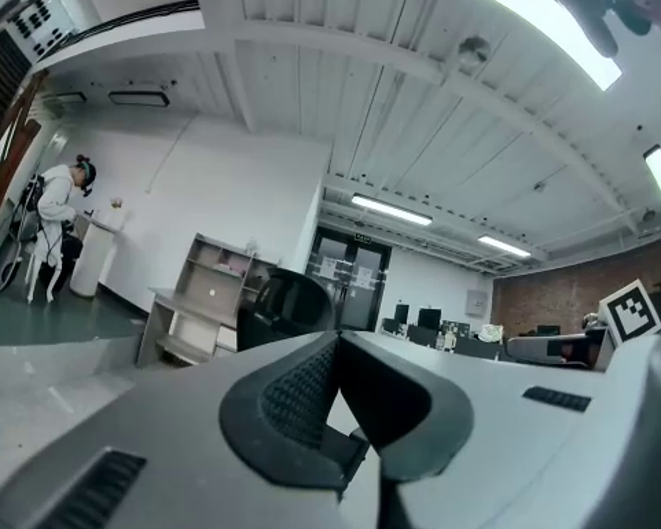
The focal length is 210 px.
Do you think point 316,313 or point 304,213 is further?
point 304,213

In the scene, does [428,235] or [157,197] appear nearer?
[157,197]

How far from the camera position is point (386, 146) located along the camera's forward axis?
213.8 cm

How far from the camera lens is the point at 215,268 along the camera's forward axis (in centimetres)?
177.8

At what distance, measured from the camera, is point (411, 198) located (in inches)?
121.34

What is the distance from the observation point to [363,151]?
233.4 centimetres

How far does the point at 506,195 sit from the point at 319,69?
9.400 feet

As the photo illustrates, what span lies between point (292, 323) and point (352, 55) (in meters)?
1.72

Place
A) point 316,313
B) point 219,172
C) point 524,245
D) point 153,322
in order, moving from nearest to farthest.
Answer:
point 316,313, point 153,322, point 219,172, point 524,245

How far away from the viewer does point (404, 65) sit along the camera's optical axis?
101.4 cm

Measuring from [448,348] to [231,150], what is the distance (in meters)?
3.55

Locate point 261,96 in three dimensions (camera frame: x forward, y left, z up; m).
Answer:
(1.772, 0.778, 1.811)

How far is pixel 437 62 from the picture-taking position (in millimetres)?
1009

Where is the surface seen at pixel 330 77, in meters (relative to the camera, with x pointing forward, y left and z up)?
(1.418, 0.011, 1.670)

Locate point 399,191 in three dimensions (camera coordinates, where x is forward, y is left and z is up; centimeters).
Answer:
(301.0, -108.2, 112.8)

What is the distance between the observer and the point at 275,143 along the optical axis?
2173 mm

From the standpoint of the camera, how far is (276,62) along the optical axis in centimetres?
133.1

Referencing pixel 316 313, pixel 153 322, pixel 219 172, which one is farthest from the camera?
pixel 219 172

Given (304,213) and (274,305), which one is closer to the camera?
(274,305)

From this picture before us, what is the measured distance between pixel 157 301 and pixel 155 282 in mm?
516

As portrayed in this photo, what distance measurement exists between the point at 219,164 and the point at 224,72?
1.03 meters

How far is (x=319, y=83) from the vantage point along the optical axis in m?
1.50

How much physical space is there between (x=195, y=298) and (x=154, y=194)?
1.35 metres
